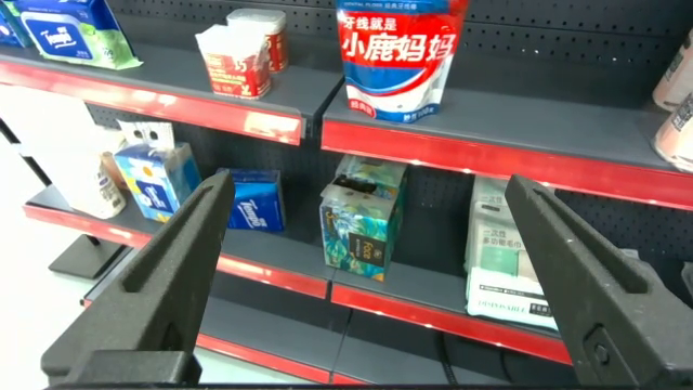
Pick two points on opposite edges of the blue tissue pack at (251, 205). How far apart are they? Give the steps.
Physical size ≈ 13.7 cm
Edges: (251, 170), (251, 229)
Apparent size = 229 - 170 = 59 px
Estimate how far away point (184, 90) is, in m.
0.50
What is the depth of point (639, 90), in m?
0.53
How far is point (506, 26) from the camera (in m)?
0.59
